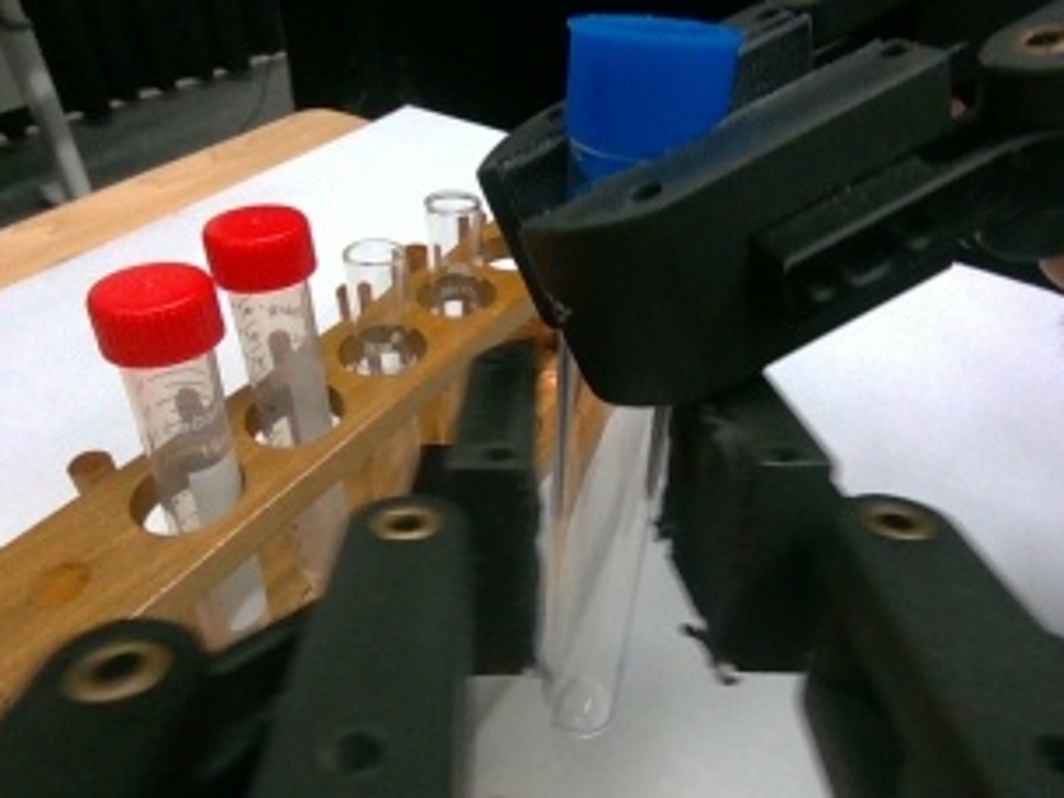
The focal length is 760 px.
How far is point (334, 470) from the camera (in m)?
0.169
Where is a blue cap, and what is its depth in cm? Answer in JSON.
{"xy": [652, 64], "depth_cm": 6.8}
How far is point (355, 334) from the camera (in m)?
0.194
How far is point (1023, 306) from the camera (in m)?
0.382
